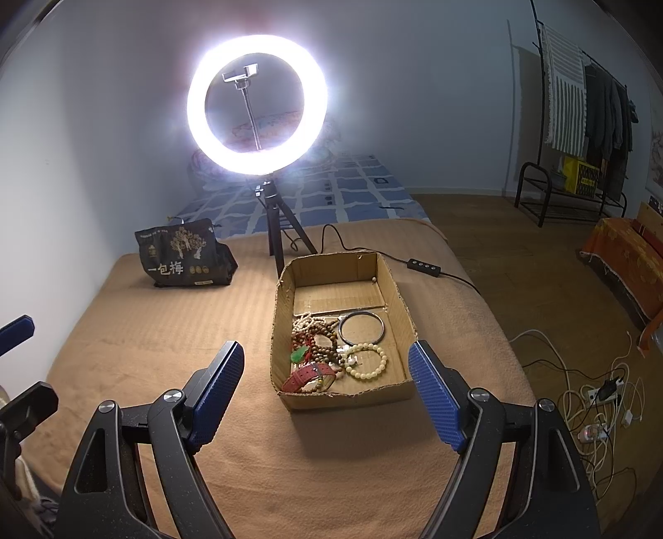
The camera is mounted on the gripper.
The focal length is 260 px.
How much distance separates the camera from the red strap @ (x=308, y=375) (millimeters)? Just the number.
267

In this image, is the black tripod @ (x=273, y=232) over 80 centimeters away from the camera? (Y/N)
N

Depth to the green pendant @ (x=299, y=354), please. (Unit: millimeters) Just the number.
351

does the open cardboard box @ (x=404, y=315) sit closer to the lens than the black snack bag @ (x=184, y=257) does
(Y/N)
Y

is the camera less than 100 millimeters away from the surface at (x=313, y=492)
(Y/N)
N

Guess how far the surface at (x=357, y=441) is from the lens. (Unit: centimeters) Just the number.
25.3

